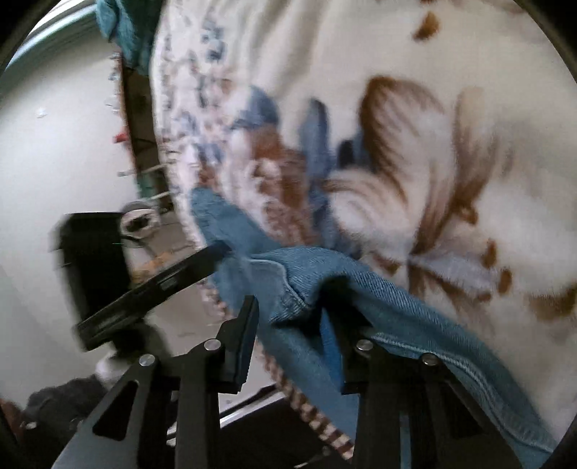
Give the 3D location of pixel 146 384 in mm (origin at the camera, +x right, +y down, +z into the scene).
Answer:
(-51, 50, 56)

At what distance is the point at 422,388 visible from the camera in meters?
0.06

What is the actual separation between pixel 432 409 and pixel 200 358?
8.8 centimetres

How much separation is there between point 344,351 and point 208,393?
5.6 centimetres

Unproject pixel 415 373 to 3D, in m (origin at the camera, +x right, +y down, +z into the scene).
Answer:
(0.050, 0.050, 0.065)

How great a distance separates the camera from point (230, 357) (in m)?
0.08

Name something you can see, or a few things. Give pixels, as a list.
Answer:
- dark post (137,119)
- denim (324,274)
- teal cloth (122,21)

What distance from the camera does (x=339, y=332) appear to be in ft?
0.30

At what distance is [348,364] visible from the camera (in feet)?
0.25

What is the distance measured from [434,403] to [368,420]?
26mm

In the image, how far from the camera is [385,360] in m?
0.07

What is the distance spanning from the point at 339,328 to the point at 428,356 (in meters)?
0.04

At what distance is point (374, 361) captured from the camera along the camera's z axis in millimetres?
71

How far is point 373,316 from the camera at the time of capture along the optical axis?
0.10 meters

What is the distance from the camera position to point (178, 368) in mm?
73
